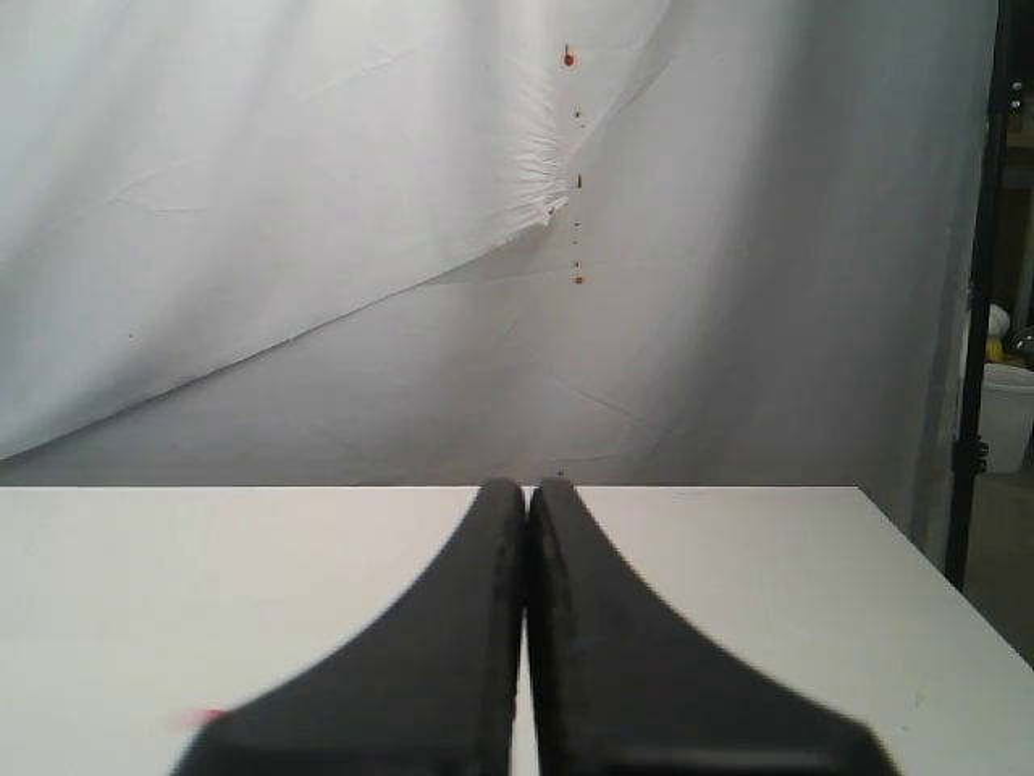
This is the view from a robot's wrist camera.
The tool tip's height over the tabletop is 9.4 inches.
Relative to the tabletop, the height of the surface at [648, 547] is 0.0 inches.
